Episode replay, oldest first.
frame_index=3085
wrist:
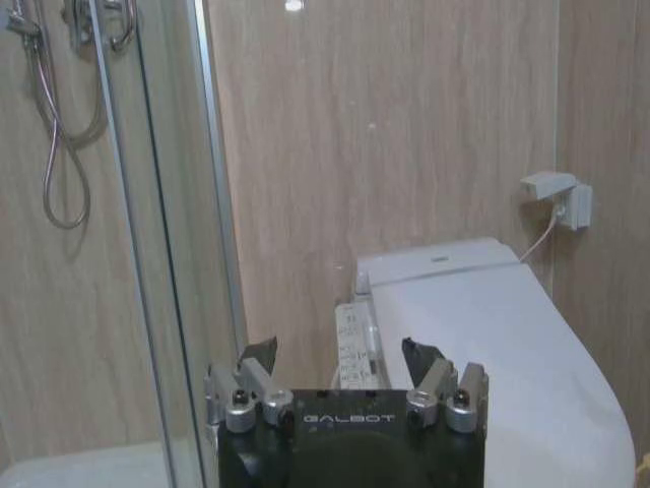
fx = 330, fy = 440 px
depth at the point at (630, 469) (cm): 54.6
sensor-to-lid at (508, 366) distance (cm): 66.2
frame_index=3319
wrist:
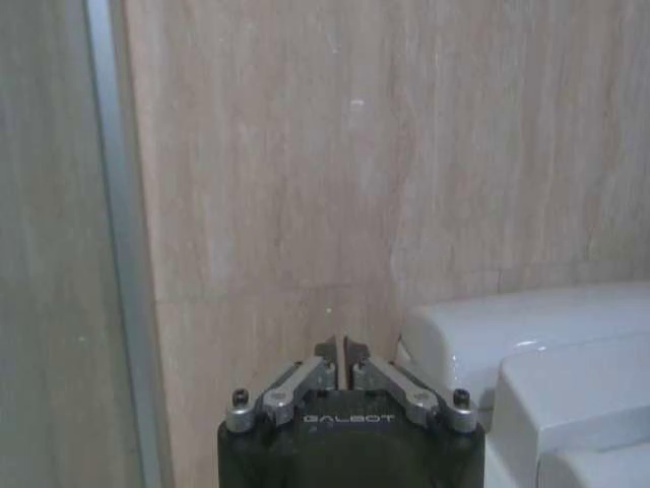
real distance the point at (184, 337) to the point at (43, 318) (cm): 17.6
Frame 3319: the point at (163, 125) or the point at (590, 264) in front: point at (163, 125)
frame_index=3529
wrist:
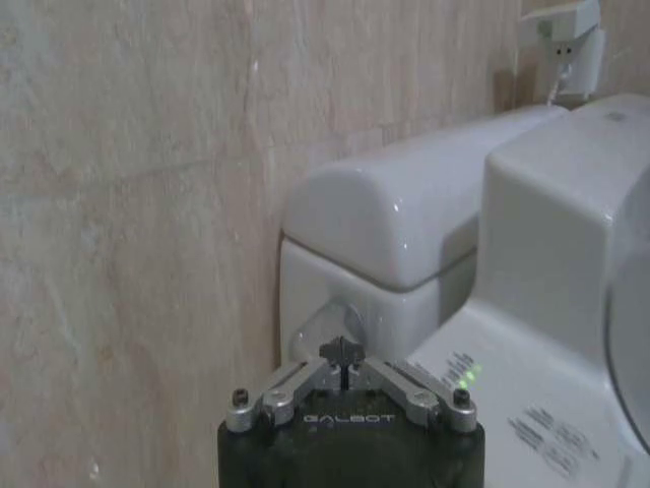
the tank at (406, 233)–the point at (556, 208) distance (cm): 8.7
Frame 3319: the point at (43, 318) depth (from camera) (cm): 43.7
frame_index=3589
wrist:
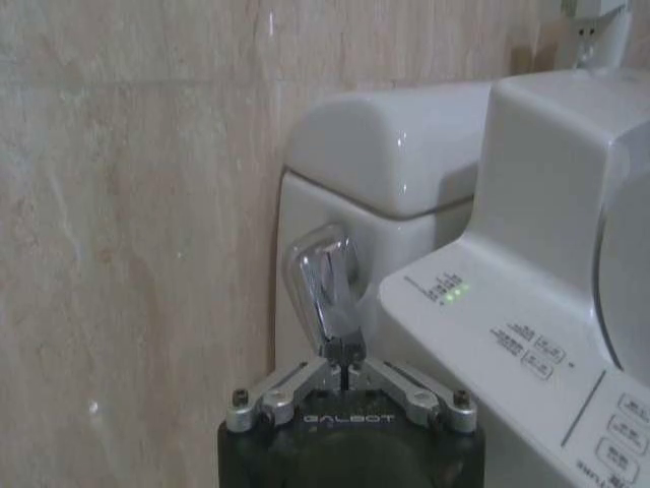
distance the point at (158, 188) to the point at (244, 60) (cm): 12.1
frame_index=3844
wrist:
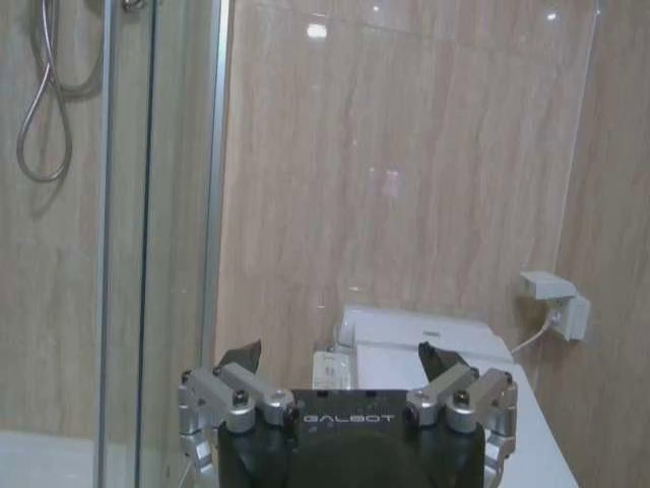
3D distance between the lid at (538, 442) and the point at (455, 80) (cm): 74.6
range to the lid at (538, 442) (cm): 69.8
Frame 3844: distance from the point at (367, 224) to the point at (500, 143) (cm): 45.1
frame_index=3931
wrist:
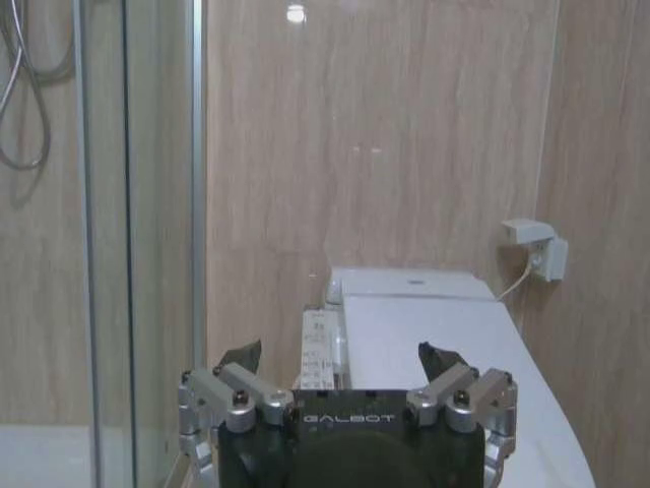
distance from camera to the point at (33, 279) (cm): 103.2
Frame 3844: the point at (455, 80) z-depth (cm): 98.5
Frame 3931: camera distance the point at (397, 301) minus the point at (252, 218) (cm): -25.5
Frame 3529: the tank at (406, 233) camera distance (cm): 23.0
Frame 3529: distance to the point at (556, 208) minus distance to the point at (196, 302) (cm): -14.3
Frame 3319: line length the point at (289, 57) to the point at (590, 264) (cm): 62.6
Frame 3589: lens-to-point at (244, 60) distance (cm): 31.8
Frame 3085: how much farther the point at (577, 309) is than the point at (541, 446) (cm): 47.8
